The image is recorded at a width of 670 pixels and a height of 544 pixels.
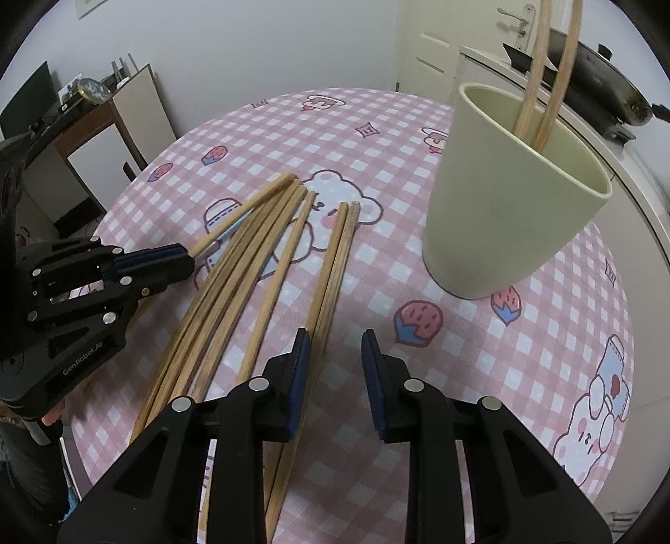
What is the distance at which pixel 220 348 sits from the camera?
0.418 ft

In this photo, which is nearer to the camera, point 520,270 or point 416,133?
point 520,270

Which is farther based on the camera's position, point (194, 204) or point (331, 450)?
point (194, 204)

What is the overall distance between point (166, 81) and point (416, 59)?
132.9 centimetres

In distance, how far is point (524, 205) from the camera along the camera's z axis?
0.222 ft

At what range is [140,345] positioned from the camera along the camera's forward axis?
129mm

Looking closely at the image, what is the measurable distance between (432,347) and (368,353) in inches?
1.85

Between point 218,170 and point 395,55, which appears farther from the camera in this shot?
point 395,55

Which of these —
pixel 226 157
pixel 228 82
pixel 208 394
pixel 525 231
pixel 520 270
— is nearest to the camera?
pixel 525 231

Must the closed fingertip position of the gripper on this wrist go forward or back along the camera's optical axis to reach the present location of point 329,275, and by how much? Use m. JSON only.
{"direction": "forward", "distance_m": 0.020}

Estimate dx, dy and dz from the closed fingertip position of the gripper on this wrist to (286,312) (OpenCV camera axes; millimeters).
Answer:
(-27, -14, 11)

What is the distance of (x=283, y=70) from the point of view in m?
1.082

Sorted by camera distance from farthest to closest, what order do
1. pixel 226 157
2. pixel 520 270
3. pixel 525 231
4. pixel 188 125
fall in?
pixel 188 125 → pixel 226 157 → pixel 520 270 → pixel 525 231

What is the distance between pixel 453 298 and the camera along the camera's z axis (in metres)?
0.143

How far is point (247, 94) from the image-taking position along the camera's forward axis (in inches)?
45.06

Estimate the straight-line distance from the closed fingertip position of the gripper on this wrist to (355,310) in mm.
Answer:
22

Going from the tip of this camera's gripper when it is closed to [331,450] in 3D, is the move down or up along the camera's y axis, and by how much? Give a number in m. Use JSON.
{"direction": "down", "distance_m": 0.050}

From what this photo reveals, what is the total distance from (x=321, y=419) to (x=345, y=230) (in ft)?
0.370

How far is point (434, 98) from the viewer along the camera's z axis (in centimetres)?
105.0

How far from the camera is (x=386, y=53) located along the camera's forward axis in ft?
3.622

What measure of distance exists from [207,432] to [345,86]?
170.0 cm

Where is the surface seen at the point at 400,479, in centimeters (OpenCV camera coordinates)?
(3.3, 10.3, 9.5)

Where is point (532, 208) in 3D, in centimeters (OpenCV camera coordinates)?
(6.6, -2.2, 6.6)

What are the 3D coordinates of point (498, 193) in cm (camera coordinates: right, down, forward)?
(5.6, -2.7, 7.3)

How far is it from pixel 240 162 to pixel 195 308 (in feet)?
0.445

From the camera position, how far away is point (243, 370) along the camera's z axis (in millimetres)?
121

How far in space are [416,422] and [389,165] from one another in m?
0.191
